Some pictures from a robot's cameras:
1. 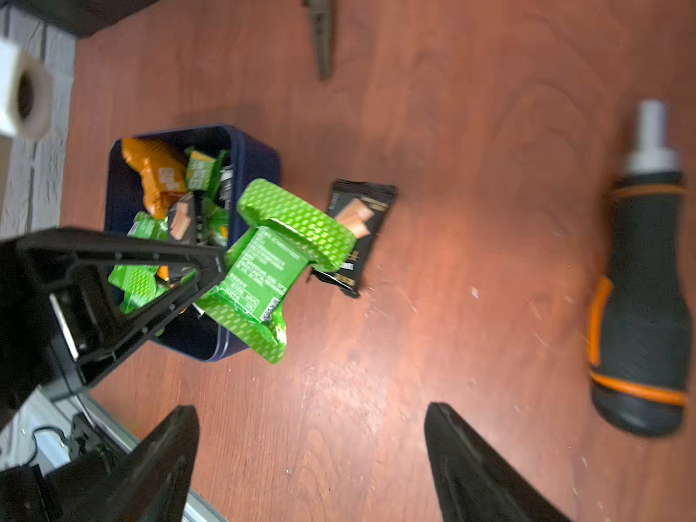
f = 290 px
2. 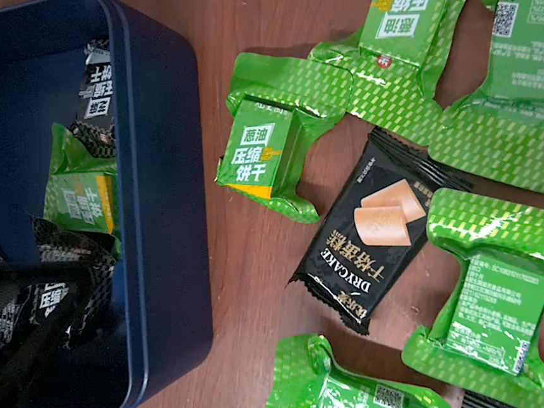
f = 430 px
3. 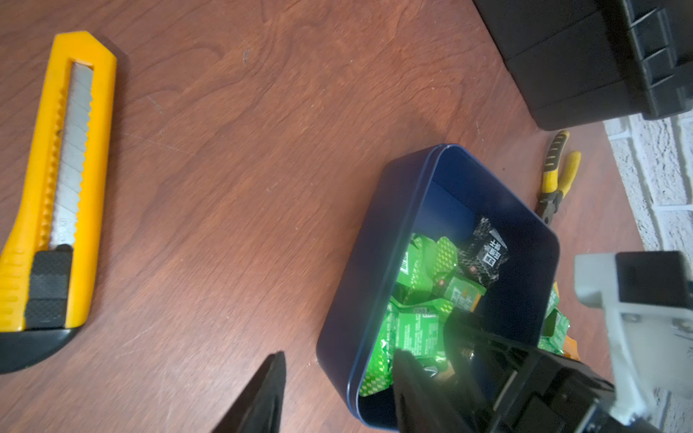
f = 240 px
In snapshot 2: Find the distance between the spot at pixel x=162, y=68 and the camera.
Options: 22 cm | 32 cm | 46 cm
22 cm
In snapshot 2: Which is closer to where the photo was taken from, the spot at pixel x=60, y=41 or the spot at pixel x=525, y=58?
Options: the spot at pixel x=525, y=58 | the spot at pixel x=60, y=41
the spot at pixel x=525, y=58
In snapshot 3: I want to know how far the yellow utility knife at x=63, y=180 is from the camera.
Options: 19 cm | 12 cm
12 cm
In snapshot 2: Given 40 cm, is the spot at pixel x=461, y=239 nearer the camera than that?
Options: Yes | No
Yes
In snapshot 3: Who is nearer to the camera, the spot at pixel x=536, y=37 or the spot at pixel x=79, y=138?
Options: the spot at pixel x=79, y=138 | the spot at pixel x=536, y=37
the spot at pixel x=79, y=138
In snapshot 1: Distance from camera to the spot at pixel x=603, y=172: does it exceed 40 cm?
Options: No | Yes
No
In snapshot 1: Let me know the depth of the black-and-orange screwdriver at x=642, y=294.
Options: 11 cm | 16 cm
16 cm
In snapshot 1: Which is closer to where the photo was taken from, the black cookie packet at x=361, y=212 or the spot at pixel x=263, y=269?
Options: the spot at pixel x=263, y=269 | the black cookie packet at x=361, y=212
the spot at pixel x=263, y=269
